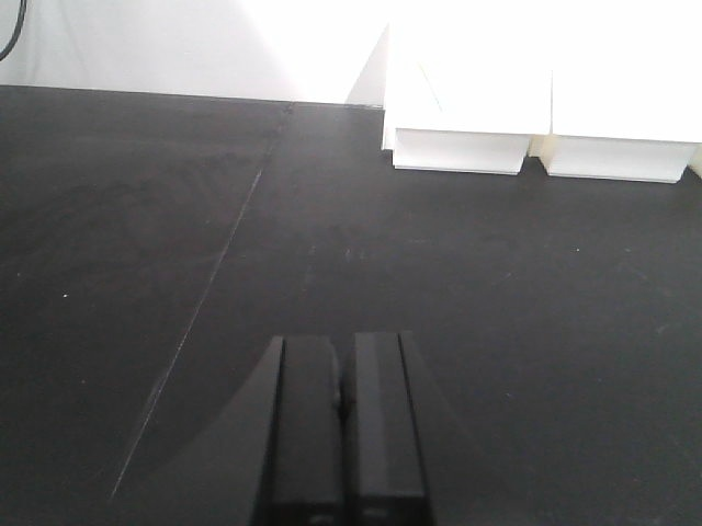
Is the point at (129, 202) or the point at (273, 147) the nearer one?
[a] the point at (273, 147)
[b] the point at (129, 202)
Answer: b
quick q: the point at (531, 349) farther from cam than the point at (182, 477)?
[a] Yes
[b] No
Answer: a
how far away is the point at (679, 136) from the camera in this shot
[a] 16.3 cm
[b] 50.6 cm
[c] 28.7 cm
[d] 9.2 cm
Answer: b
